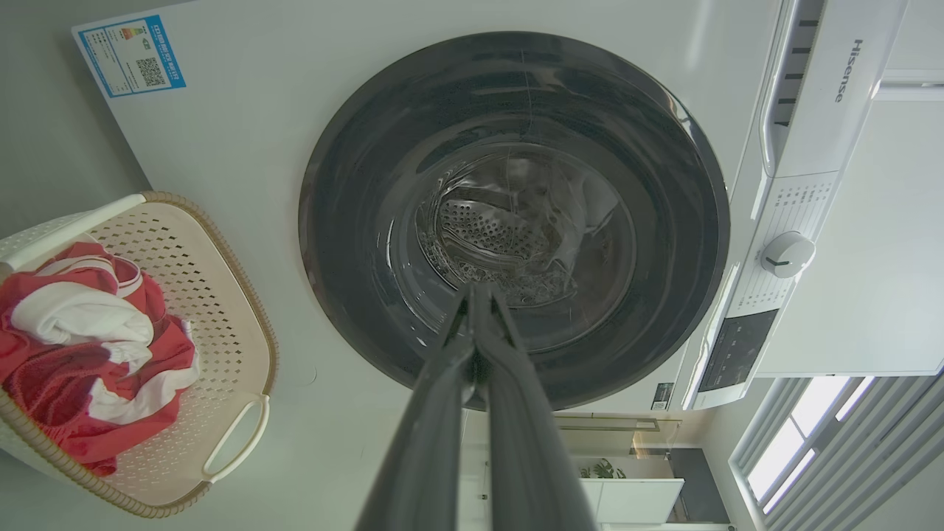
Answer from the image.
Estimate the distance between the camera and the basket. about 431 millimetres
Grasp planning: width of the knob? about 47 millimetres
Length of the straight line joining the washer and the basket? about 179 millimetres
